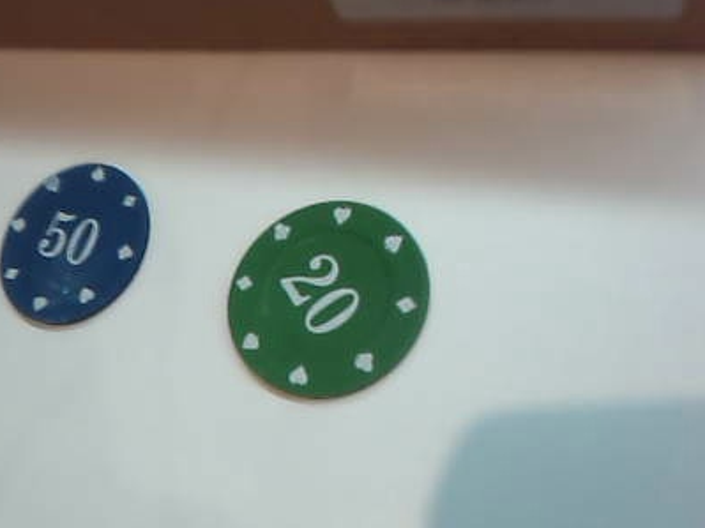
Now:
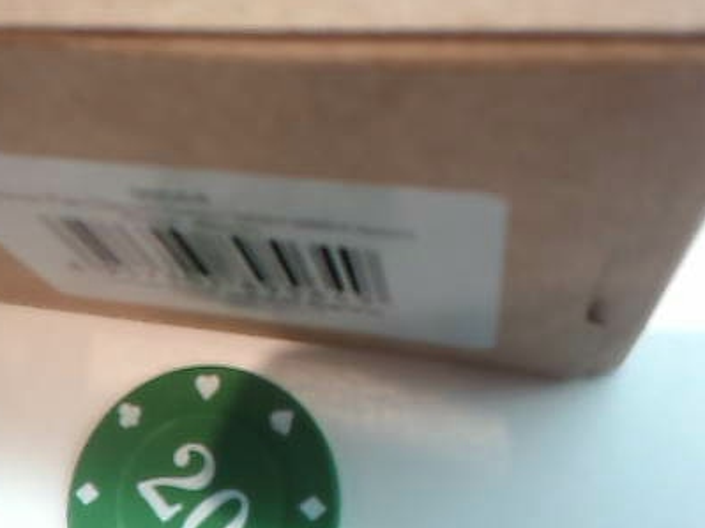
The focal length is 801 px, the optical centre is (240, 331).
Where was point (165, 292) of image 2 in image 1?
out of view
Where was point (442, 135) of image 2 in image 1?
out of view
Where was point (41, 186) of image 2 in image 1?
out of view
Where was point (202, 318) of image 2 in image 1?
[448, 31]
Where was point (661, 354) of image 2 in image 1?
out of view
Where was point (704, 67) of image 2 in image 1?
out of view
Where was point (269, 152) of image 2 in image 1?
out of view
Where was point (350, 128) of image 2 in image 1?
out of view
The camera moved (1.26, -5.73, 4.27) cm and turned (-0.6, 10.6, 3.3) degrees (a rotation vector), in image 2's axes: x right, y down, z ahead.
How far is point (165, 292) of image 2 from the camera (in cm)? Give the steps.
Match in image 1: out of view, so can't triangulate
Depth ≈ 10.3 cm
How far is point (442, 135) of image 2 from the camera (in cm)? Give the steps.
Match in image 1: out of view, so can't triangulate
Depth ≈ 5.5 cm
